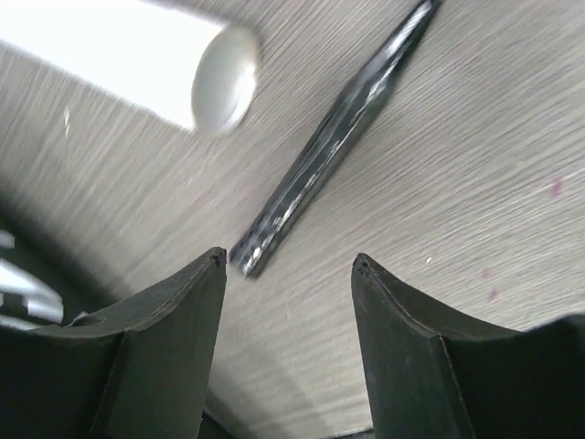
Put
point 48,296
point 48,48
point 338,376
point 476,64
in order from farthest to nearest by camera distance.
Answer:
point 48,296 > point 338,376 > point 48,48 > point 476,64

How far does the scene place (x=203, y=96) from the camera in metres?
0.206

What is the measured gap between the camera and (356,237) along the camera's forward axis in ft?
0.804

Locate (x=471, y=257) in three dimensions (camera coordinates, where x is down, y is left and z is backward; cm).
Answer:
(2.3, -10.8, -21.7)

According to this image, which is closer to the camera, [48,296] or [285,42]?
[285,42]

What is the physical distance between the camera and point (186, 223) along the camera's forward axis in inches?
12.12

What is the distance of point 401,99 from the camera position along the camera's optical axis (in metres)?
0.207

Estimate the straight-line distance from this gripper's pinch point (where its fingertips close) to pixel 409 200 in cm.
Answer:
10.9

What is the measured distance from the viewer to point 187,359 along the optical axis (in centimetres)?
9.9

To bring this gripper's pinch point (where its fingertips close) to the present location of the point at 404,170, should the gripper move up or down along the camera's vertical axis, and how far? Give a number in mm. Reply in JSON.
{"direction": "up", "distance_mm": 48}

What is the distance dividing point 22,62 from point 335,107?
319mm

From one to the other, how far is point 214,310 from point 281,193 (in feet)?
0.390

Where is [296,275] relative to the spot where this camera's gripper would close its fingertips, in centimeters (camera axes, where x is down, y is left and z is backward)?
(2.6, -0.5, -12.7)

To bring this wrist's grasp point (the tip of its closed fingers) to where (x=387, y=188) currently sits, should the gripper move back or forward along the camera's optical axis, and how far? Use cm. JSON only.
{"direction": "forward", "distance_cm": 7.7}

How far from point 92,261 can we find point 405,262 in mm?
325

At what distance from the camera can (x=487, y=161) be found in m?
0.198

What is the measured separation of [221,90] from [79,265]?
292 mm

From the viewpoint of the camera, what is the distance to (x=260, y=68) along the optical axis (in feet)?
0.778

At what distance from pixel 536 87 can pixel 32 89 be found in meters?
0.410

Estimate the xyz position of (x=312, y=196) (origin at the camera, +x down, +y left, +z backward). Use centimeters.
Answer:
(-1.5, -1.2, -23.2)

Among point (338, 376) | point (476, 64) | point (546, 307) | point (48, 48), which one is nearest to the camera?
point (476, 64)

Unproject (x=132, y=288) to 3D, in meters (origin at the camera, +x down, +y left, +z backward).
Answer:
(0.071, 0.166, -0.366)

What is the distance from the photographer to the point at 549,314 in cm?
20.8

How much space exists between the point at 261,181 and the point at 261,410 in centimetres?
22.4

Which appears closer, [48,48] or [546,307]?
[546,307]

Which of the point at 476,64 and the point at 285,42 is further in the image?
the point at 285,42

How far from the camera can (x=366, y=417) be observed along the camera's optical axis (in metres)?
0.290
